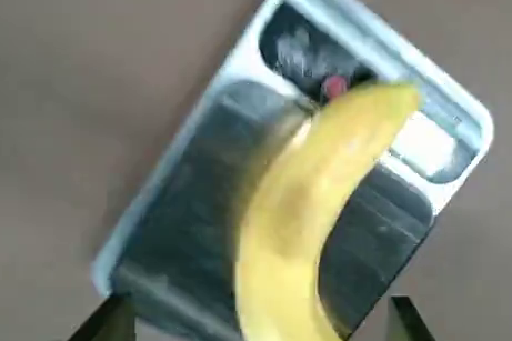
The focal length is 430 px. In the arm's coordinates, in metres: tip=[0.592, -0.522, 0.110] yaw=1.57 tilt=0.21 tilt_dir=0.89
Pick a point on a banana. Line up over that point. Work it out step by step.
Banana: pixel (300, 194)
Spot straight below the gripper: (253, 242)
Error right in the picture ≈ 0.023 m
Error up in the picture ≈ 0.023 m
Picture right, in the arm's axes = (cos(yaw), sin(yaw)) = (cos(1.57), sin(1.57)) = (0.001, 1.000)
Picture up, in the arm's axes = (-sin(yaw), cos(yaw)) = (-1.000, 0.001)
Move = error right · picture right + error up · picture up = 0.023 · (0.001, 1.000) + 0.023 · (-1.000, 0.001) = (-0.023, 0.023) m
Goal = tip + move = (0.592, -0.522) + (-0.023, 0.023) = (0.569, -0.499) m
Length of the move = √((-0.023)² + 0.023²) = 0.033 m
Lined up to begin with (within 0.02 m)? 0.033 ≥ 0.02, so no
